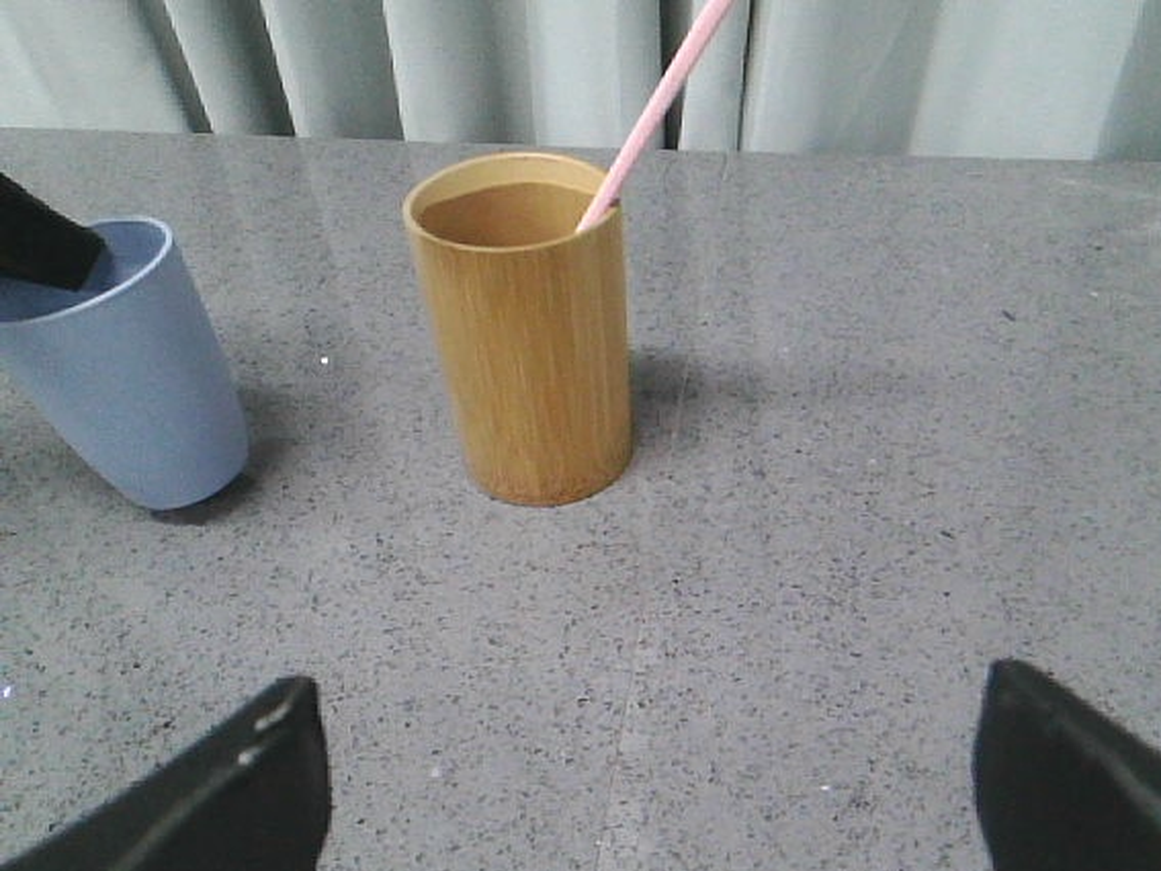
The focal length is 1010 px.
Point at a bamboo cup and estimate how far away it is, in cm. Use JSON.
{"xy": [525, 298], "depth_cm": 36.4}
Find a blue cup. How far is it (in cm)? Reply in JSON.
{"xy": [119, 363], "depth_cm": 36.4}
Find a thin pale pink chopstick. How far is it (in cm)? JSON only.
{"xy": [693, 39], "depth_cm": 33.3}
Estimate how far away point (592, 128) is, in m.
0.707
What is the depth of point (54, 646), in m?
0.389
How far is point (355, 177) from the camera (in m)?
0.678
